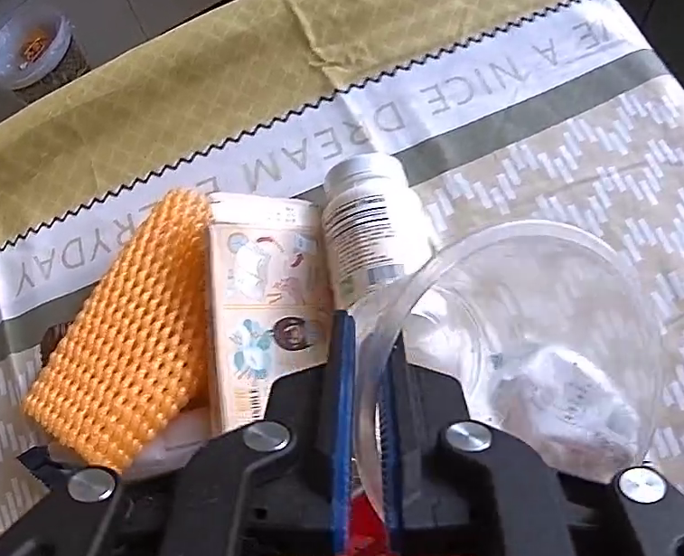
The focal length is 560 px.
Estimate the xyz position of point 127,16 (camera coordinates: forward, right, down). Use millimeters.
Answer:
(1281, -580, -672)

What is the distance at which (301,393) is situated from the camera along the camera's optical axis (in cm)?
9.7

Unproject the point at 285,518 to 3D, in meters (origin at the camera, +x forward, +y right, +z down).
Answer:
(0.071, -0.008, 0.033)

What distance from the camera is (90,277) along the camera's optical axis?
0.293 metres

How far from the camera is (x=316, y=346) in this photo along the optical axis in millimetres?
250

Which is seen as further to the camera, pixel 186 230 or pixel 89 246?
pixel 89 246

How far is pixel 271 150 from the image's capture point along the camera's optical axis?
0.998 ft

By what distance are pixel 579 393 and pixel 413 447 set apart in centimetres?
6.7

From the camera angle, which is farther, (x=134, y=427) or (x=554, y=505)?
(x=134, y=427)

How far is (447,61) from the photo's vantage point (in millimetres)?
308

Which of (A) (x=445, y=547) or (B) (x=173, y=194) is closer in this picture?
(A) (x=445, y=547)

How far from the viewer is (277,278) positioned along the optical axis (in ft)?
0.814

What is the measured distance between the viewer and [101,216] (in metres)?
0.304

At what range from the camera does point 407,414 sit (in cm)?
8.9

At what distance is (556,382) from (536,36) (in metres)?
0.256

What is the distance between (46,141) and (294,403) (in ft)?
0.956

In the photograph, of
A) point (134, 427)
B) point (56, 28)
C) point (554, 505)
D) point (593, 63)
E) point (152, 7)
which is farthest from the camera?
point (152, 7)

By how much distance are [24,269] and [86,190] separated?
0.205 feet

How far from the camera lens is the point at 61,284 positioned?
293 millimetres

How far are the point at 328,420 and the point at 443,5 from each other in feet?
0.990

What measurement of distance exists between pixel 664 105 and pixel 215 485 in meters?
0.329

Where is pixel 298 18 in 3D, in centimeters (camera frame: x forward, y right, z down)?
(30.7, -2.7, -15.4)

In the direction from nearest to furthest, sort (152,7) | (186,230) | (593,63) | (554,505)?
(554,505) → (186,230) → (593,63) → (152,7)
